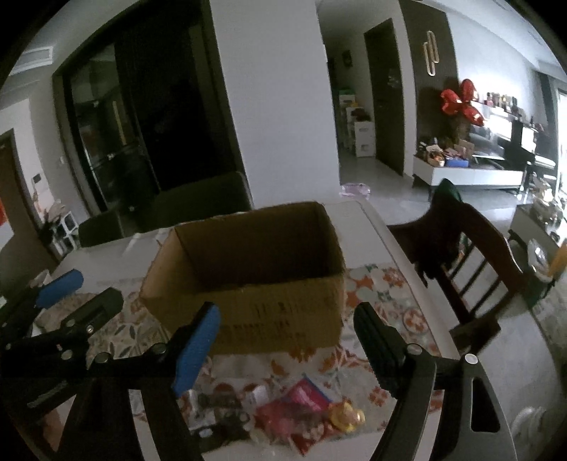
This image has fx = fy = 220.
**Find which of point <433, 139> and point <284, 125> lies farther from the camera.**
Point <433, 139>

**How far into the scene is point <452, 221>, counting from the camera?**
Approx. 0.44 meters

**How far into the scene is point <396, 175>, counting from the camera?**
Approx. 2.49 meters

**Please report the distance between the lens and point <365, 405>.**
Approx. 0.20 meters

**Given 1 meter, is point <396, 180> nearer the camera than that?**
No

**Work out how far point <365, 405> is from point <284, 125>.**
Approx. 1.33 meters

